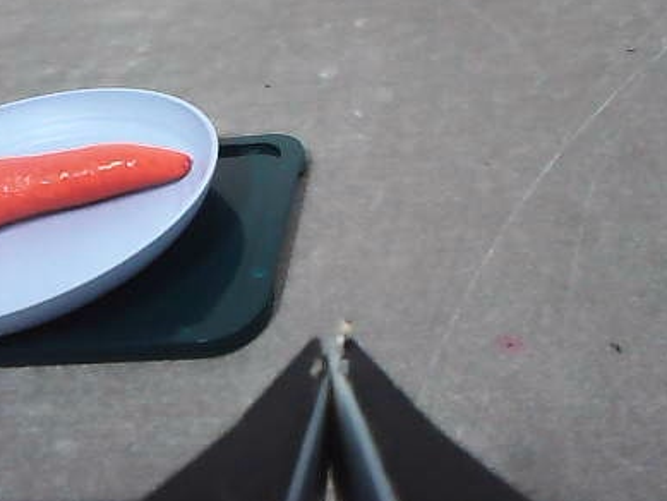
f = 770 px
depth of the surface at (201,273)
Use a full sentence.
The camera sees the surface at (201,273) at a depth of 0.334 m.
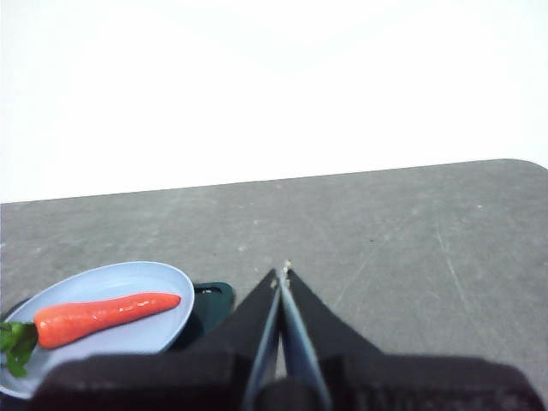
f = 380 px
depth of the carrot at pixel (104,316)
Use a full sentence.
The camera sees the carrot at pixel (104,316) at a depth of 0.392 m.
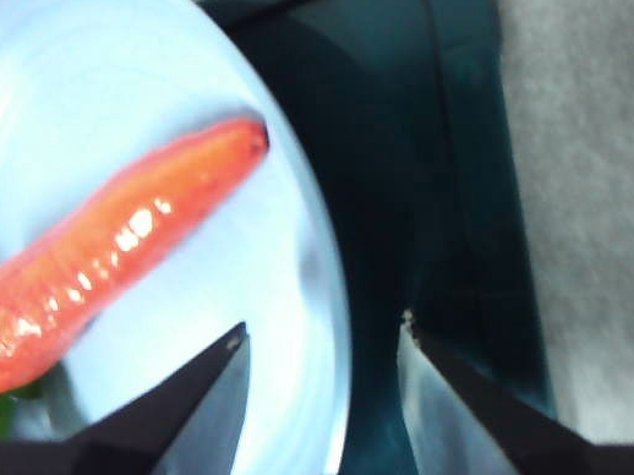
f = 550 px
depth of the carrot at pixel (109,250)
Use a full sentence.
The camera sees the carrot at pixel (109,250) at a depth of 0.148 m.
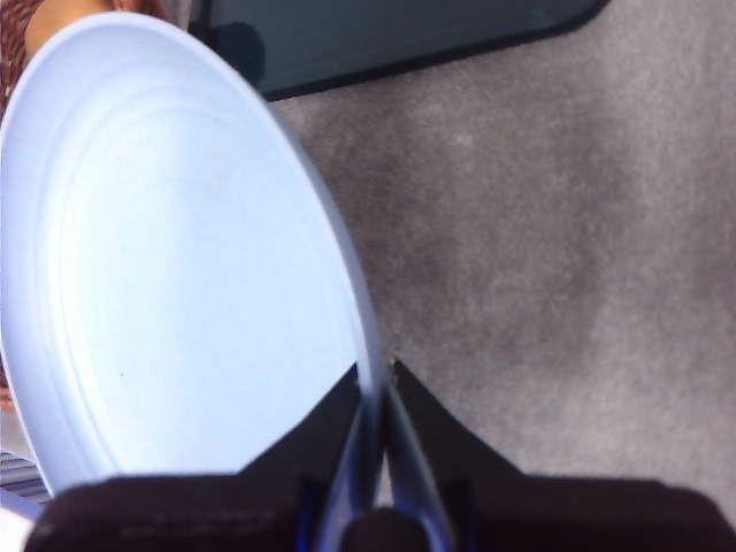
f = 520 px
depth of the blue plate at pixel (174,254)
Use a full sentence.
The camera sees the blue plate at pixel (174,254) at a depth of 0.196 m.
